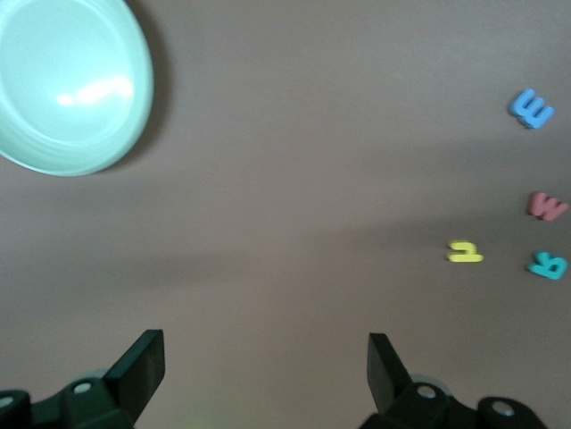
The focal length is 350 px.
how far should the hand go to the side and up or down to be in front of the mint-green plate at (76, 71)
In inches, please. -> left: 7.9 in / up: 7.6 in
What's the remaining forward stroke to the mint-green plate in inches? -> 7.7 in
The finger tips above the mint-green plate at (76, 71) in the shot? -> no
